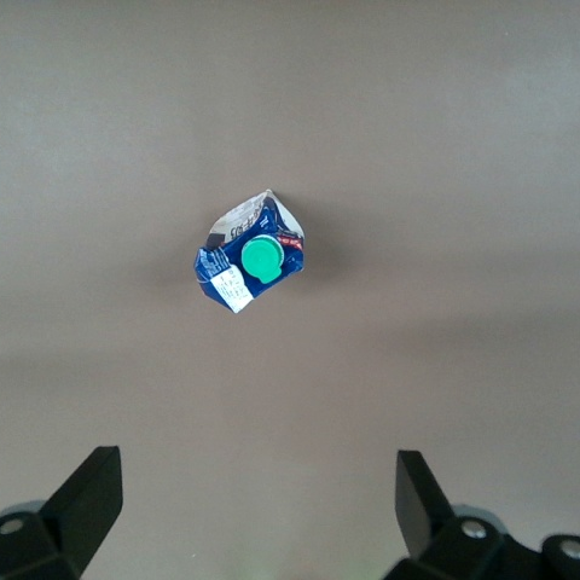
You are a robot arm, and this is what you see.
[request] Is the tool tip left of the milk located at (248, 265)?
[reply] No
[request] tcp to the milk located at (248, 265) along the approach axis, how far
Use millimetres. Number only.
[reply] 220
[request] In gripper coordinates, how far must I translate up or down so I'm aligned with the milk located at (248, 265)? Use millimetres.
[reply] 56 up
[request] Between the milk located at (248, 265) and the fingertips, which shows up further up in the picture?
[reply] The milk located at (248, 265)
